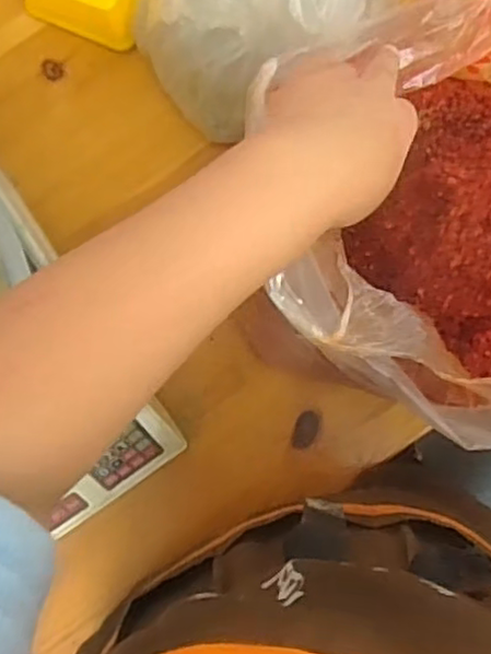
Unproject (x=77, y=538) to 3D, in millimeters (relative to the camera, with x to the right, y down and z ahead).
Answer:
(-155, 196, 658)

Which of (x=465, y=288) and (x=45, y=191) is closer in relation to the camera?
(x=465, y=288)

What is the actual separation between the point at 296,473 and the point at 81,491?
0.659 ft

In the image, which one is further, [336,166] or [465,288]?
[465,288]

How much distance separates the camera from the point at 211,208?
315 millimetres

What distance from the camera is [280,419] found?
68.6 cm

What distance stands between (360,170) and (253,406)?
1.216 feet

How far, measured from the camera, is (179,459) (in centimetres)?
68.5

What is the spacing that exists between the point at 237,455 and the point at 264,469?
0.094 ft

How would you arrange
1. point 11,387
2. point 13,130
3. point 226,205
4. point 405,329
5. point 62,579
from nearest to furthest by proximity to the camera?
point 11,387, point 226,205, point 405,329, point 62,579, point 13,130

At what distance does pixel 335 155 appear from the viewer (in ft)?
1.138

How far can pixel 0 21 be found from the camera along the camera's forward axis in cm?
76.7

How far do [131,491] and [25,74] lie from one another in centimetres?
44.0

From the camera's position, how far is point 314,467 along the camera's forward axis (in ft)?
2.223

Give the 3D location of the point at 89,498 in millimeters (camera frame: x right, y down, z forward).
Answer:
(-143, 157, 651)

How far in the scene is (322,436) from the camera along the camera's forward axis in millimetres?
683

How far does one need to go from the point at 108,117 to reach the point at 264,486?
400mm

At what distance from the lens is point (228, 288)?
0.317m

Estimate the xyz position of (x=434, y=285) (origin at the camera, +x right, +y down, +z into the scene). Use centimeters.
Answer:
(12.9, -2.8, 47.8)

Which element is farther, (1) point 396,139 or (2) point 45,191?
(2) point 45,191

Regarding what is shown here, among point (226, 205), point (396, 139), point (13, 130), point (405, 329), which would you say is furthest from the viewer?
point (13, 130)

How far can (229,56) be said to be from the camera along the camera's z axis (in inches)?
23.29

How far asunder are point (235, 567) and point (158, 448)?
214 mm
